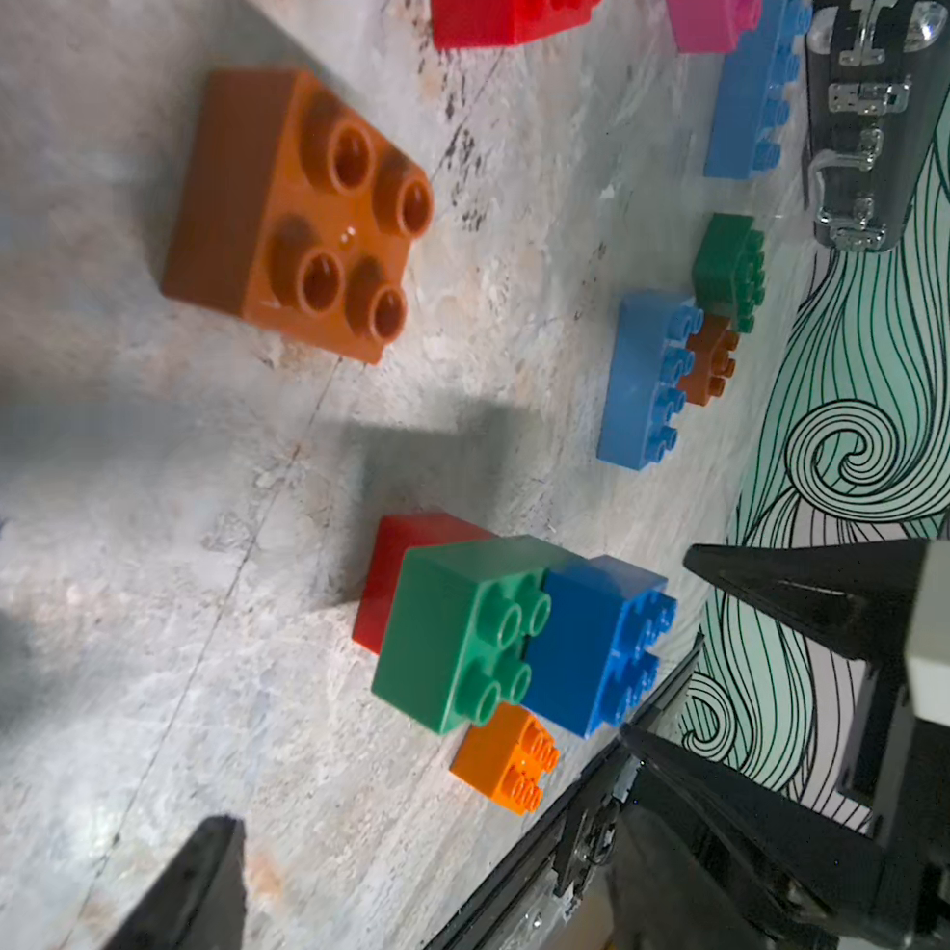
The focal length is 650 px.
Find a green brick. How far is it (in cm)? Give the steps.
Pixel: (470, 606)
Edge pixels: (393, 601), (522, 648)
Span in pixels = √((522 − 393)² + (648 − 601)²) = 137 px
Actual span ≈ 2.9 cm
Depth = focal length × actual span / span in pixels = 650 × 2.9 / 137 = 13.8 cm
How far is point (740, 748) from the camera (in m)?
0.755
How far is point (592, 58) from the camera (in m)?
0.187
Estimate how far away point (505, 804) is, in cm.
24.6
